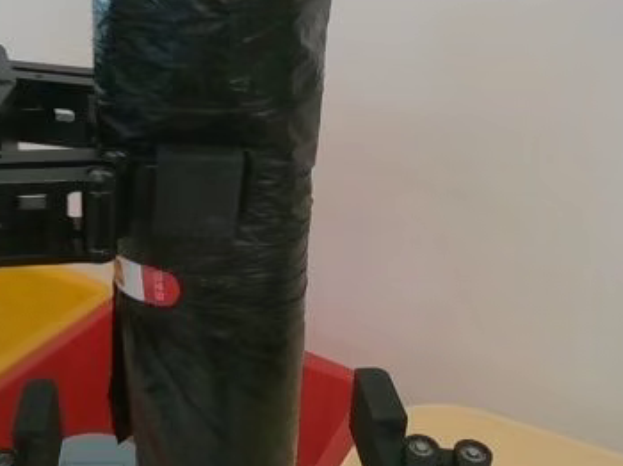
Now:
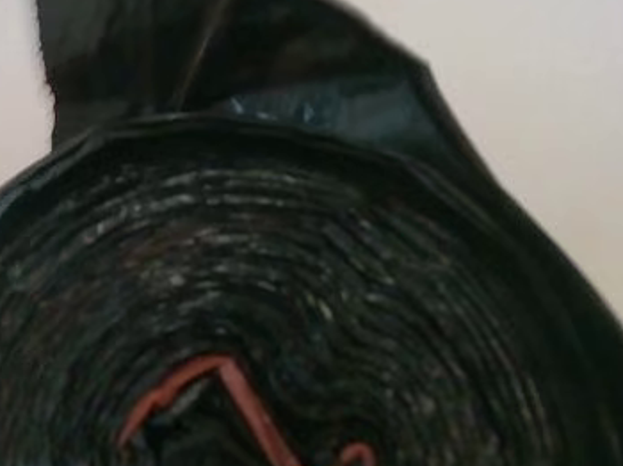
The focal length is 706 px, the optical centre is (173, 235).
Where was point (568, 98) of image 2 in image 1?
out of view
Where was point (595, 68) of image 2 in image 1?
out of view
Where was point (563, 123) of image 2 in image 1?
out of view
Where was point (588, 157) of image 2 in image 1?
out of view
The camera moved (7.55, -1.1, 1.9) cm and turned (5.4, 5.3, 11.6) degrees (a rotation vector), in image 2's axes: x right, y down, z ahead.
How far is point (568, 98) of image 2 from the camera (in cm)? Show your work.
In image 1: out of view, so can't triangulate
Estimated depth ≈ 33.1 cm
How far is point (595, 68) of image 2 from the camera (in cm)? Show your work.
In image 1: out of view, so can't triangulate
Estimated depth ≈ 32.2 cm
